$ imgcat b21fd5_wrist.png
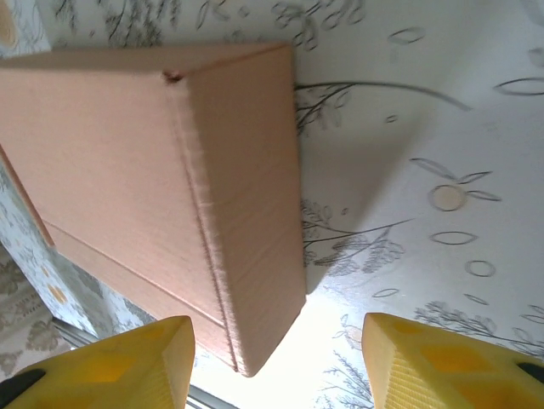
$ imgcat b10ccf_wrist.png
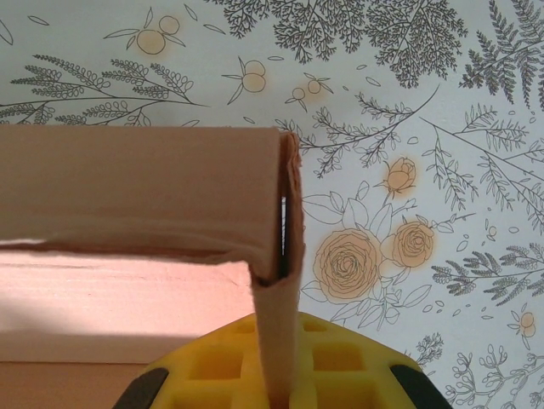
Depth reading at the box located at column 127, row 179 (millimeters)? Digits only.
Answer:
65
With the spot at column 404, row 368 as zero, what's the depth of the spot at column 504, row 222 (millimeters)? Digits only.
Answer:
140
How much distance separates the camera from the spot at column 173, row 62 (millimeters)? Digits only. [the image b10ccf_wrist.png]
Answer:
147
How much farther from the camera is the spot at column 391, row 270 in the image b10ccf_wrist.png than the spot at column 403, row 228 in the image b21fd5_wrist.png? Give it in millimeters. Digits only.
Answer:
84
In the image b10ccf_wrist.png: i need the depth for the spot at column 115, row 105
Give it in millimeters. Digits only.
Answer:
142
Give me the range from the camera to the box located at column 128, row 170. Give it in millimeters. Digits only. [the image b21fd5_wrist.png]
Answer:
94
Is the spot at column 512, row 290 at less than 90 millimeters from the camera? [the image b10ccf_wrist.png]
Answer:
no
